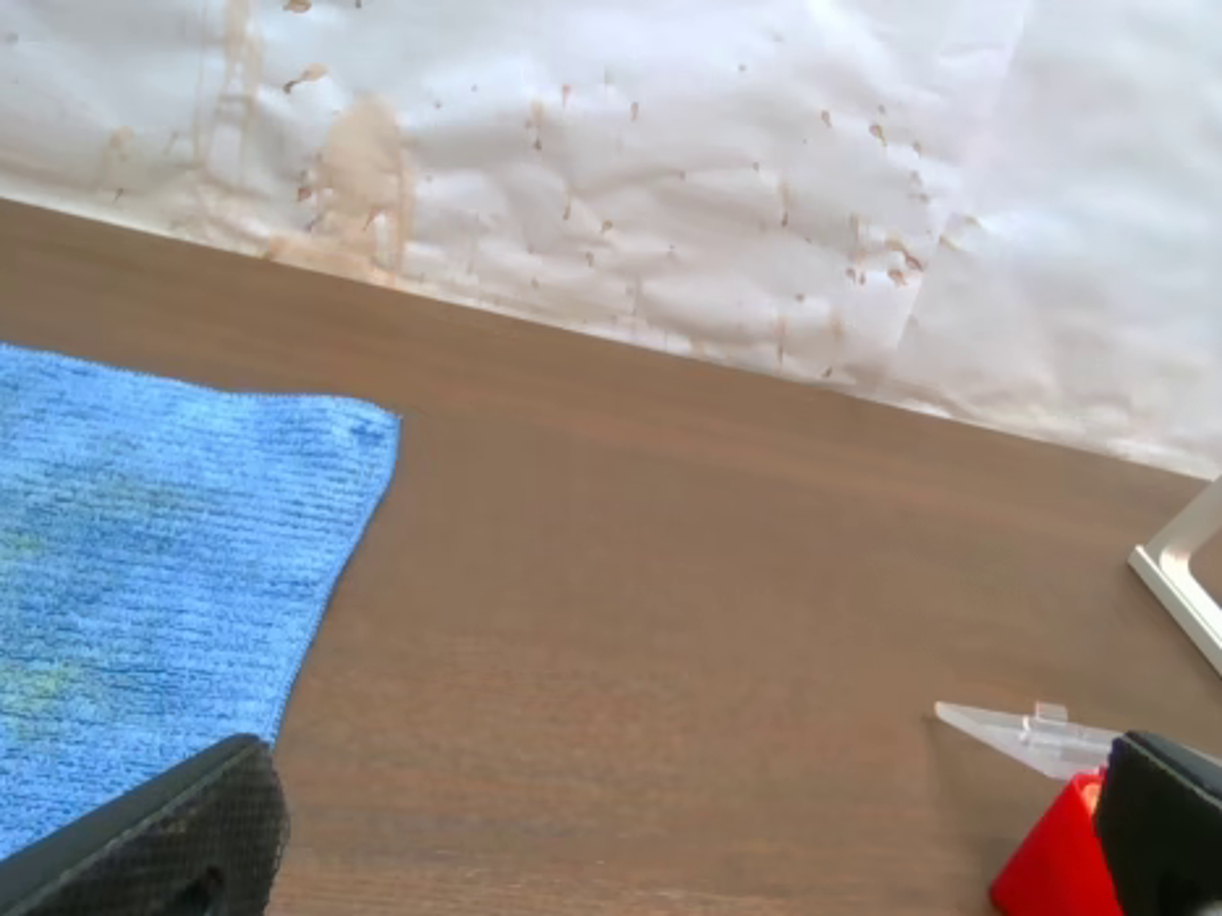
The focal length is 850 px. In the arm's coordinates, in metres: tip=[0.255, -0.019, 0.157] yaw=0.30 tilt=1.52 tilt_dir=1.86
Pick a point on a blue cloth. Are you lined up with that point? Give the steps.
Blue cloth: pixel (108, 514)
Going straight down, the gripper lands: below the image
Error right in the image: about -0.194 m
Error up in the image: about 0.195 m
Image right, in the arm's axes = (cos(yaw), sin(yaw)) = (cos(0.30), sin(0.30)) = (0.955, 0.296)
Image up, in the arm's axes = (-sin(yaw), cos(yaw)) = (-0.296, 0.955)
Move = error right * image right + error up * image up = -0.194 * (0.955, 0.296) + 0.195 * (-0.296, 0.955) = (-0.243, 0.129) m
New position = tip + move = (0.255, -0.019) + (-0.243, 0.129) = (0.012, 0.110) m
Distance to move = sqrt((-0.243)^2 + 0.129^2) = 0.275 m
Lined up (within 0.02 m)? 0.275 >= 0.02, so no
